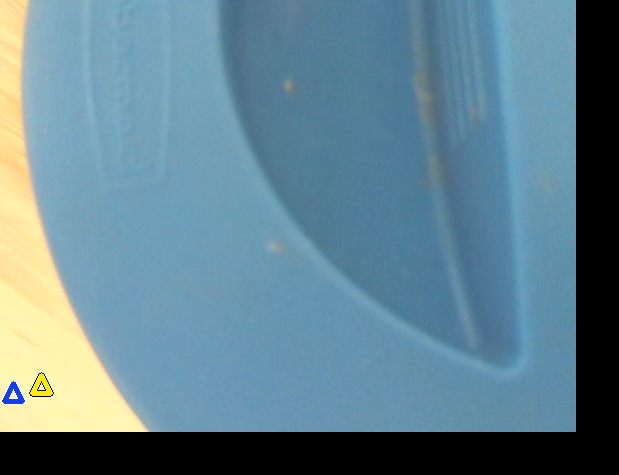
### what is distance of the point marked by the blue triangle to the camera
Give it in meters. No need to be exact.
0.46 meters

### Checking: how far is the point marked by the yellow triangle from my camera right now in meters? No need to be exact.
0.46 meters

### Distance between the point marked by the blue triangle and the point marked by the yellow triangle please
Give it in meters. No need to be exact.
0.02 meters

